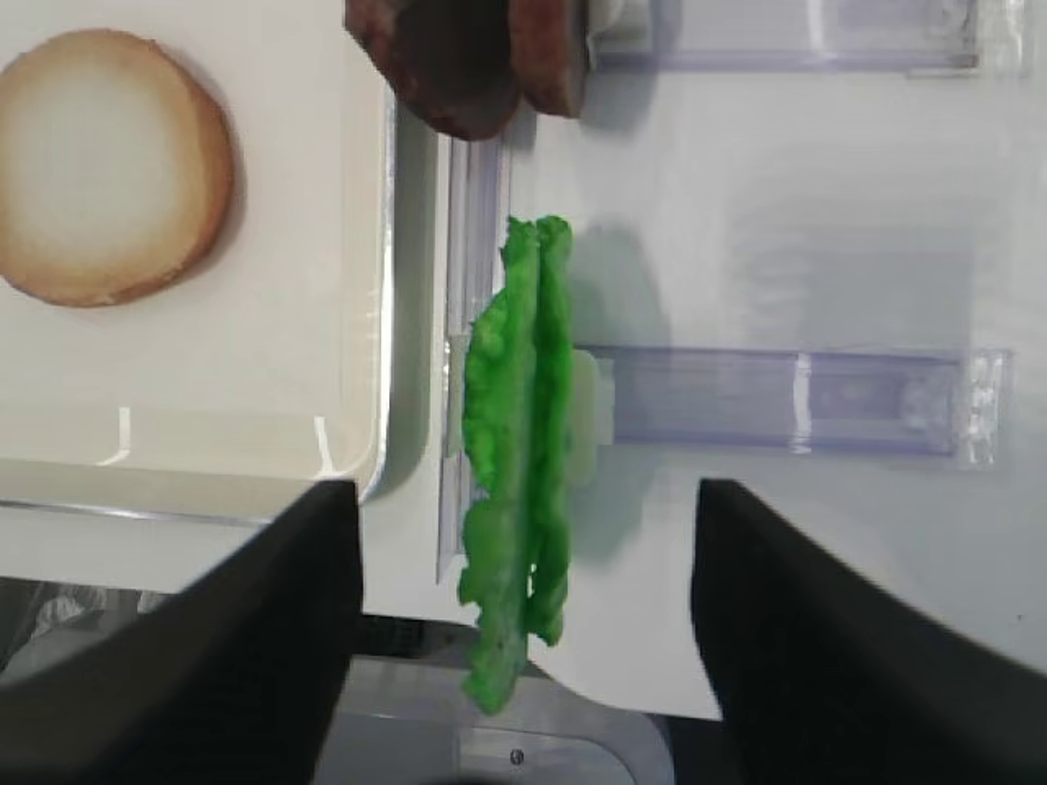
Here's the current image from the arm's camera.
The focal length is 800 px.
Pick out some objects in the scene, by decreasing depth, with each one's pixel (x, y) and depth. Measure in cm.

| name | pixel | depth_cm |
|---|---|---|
| beige tray | [259, 376] | 29.7 |
| brown toy meat patty | [449, 61] | 21.3 |
| brown toy meat patty | [548, 58] | 19.5 |
| green toy lettuce | [519, 360] | 16.6 |

